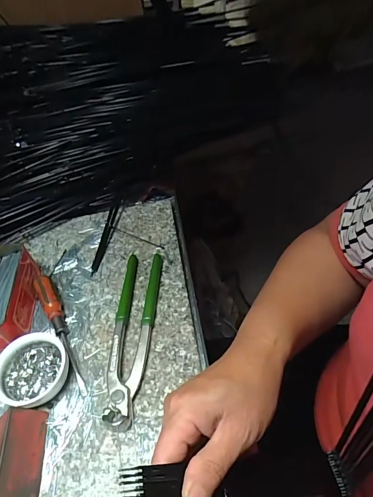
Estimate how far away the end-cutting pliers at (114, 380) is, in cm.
36.5
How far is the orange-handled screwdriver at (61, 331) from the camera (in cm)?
37.5
